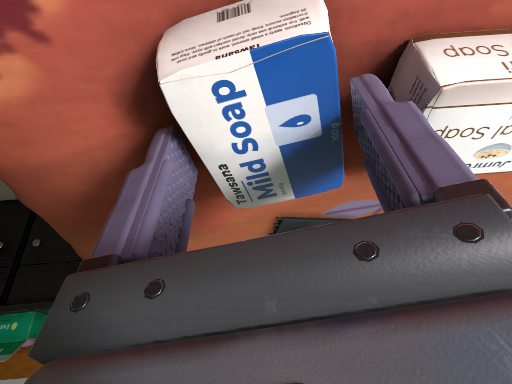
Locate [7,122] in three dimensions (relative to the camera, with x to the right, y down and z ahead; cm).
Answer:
(-12.2, -3.4, 15.9)

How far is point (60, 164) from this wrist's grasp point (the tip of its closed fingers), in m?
0.12

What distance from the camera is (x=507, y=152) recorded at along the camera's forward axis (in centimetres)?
15.5

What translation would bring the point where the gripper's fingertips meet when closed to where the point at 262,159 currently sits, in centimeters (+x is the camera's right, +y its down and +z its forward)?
(-0.2, 1.5, -0.7)

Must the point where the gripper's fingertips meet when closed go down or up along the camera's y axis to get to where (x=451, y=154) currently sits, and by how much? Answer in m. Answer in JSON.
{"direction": "down", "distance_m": 0.019}

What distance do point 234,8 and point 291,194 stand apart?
90 millimetres

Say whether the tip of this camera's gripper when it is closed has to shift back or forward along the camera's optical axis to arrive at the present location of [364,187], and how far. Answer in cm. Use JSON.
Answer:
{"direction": "forward", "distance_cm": 8.0}

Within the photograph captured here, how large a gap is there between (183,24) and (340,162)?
87 millimetres

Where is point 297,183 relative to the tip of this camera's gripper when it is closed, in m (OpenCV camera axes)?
(0.016, 0.025, 0.011)

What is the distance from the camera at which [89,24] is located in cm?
12.2

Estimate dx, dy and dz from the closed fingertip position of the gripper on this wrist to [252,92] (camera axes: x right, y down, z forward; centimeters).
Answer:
(-0.6, -0.6, -3.7)

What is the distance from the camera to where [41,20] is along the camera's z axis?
12.0cm

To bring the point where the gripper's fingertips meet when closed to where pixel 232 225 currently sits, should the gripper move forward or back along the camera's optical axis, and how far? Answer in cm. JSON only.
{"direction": "forward", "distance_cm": 11.1}

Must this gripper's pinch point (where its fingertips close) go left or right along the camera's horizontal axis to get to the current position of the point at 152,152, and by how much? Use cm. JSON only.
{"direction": "left", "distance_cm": 4.7}

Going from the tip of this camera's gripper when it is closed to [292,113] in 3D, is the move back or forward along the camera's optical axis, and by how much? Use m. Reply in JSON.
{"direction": "back", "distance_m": 0.027}

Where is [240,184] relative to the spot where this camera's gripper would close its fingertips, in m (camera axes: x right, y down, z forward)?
(-0.012, 0.025, 0.008)

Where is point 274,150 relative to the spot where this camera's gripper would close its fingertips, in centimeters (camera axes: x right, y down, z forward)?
(0.3, 1.1, -1.1)

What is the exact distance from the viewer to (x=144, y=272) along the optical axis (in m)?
0.07

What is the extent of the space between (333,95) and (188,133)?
0.06 m

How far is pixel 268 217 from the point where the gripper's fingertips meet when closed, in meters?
0.12
